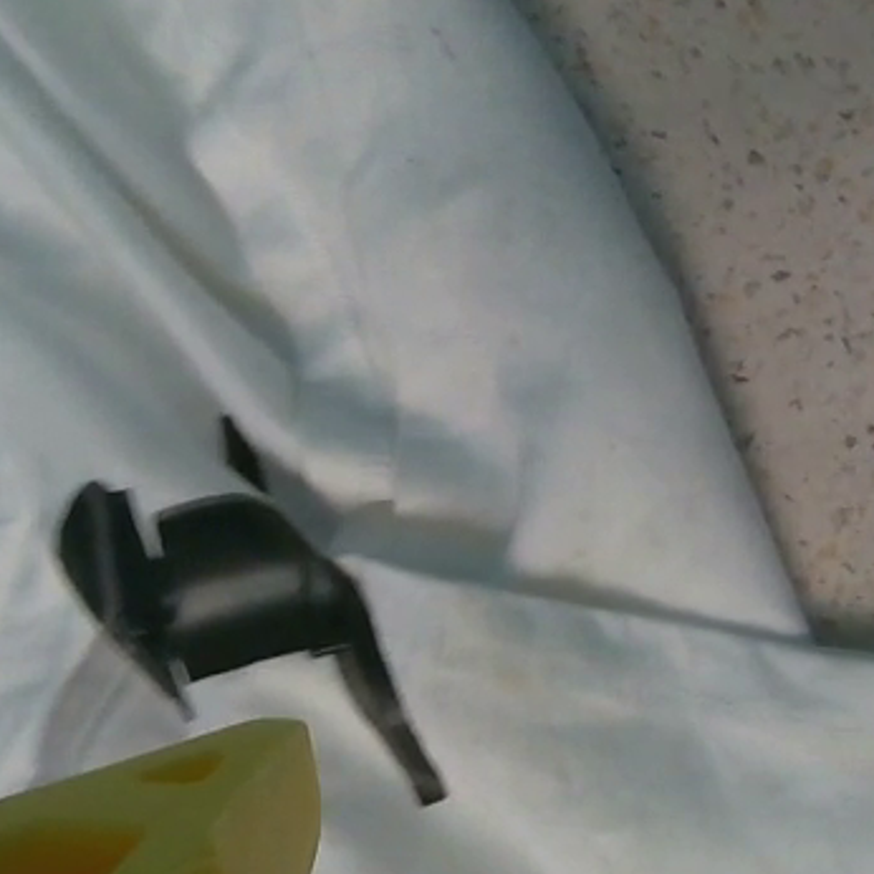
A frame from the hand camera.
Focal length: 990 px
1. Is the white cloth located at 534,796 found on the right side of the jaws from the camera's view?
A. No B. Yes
A
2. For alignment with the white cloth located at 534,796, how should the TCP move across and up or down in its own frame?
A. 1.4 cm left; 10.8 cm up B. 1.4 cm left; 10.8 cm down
B
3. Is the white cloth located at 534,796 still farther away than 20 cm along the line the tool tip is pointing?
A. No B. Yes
A
